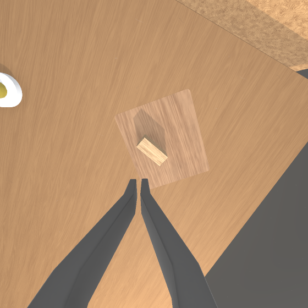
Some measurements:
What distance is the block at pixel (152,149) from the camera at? Roughly 428 millimeters.
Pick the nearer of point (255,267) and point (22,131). Point (22,131).
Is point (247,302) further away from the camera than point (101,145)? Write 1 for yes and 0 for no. 1
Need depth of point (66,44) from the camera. Roughly 394 millimeters.
